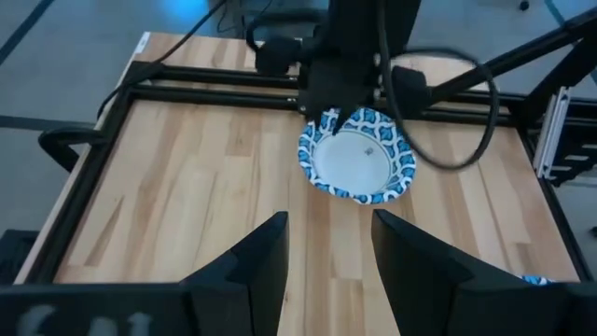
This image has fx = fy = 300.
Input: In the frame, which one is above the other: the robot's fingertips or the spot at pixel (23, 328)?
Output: the robot's fingertips
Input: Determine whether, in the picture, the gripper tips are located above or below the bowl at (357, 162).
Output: below
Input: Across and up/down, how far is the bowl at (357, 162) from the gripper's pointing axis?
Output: right 8.3 cm and down 10.5 cm
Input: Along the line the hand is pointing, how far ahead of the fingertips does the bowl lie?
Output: 38.8 cm
